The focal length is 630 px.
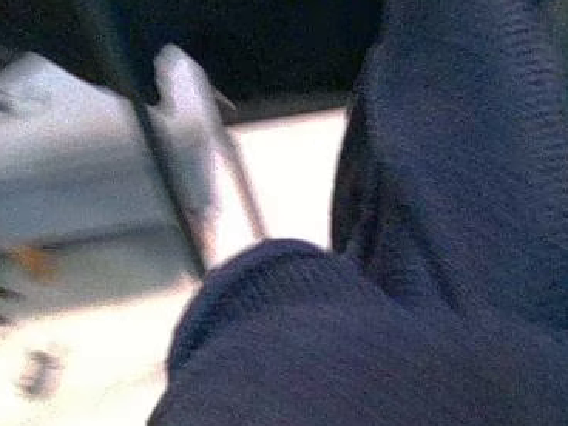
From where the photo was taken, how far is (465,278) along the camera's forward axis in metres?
0.073

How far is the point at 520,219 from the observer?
0.239ft

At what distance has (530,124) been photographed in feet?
0.251

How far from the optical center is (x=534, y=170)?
7.4 cm

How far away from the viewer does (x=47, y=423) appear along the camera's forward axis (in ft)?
3.077

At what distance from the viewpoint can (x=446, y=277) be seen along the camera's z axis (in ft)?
0.246

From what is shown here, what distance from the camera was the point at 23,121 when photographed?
3.073 ft

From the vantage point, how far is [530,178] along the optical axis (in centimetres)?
7.4

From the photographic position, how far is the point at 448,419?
5.7cm
